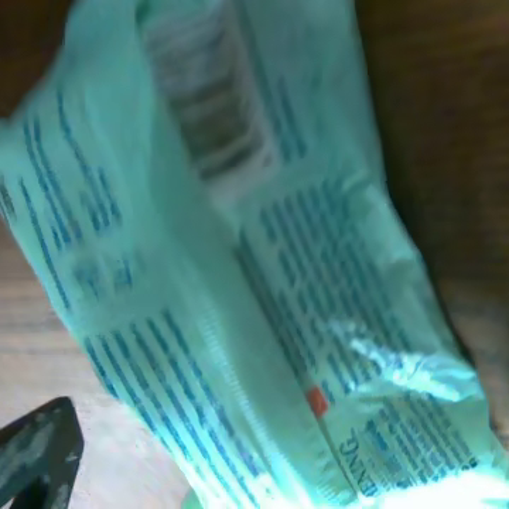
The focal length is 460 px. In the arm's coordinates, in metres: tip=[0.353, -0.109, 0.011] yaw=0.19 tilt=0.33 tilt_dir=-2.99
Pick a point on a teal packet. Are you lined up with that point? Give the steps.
Teal packet: at (262, 284)
Where the gripper would land: (311, 421)
Gap right in the image ≈ -0.007 m
Gap up in the image ≈ 0.033 m
Image right, in the arm's axes = (cos(yaw), sin(yaw)) = (cos(0.19), sin(0.19)) = (0.982, 0.189)
Image up, in the arm's axes = (-sin(yaw), cos(yaw)) = (-0.189, 0.982)
Move = gap right * image right + gap up * image up = -0.007 * (0.982, 0.189) + 0.033 * (-0.189, 0.982) = (-0.013, 0.031) m
Goal = tip + move = (0.353, -0.109) + (-0.013, 0.031) = (0.340, -0.078) m
Distance to move = sqrt((-0.013)^2 + 0.031^2) = 0.034 m
Lined up (within 0.02 m)? 0.034 >= 0.02, so no
